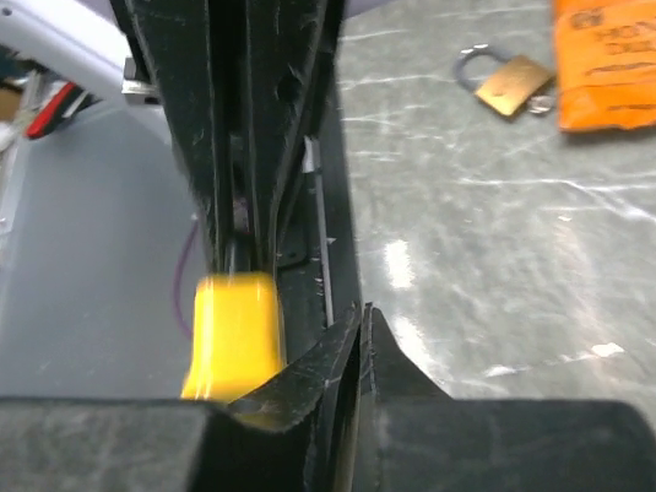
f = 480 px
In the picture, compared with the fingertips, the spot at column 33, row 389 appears lower.
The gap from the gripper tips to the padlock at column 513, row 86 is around 0.432 m.
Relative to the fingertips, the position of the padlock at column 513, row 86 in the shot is higher.
